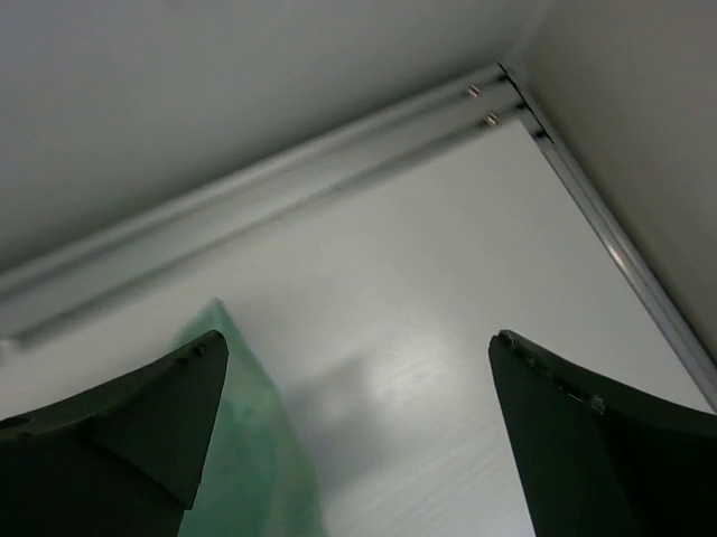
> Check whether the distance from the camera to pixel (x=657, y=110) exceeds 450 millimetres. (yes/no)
no
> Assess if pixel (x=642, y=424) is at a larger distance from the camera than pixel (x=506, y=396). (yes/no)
no
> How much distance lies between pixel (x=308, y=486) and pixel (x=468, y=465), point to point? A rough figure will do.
My estimate is 107 millimetres.
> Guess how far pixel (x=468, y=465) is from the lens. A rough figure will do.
295 millimetres.
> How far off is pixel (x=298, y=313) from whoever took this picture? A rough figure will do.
I'd estimate 306 millimetres.
